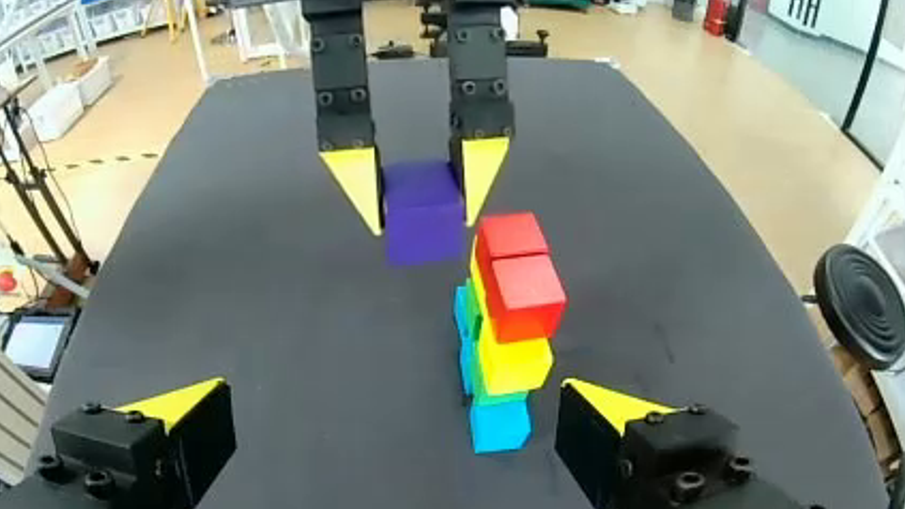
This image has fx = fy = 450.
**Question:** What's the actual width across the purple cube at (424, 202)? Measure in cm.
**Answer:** 3.0 centimetres.

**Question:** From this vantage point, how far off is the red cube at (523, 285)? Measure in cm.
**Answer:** 20.4 centimetres.

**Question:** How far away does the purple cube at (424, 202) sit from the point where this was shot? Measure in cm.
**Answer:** 17.3 centimetres.

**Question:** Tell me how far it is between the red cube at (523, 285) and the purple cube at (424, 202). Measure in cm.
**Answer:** 6.7 centimetres.

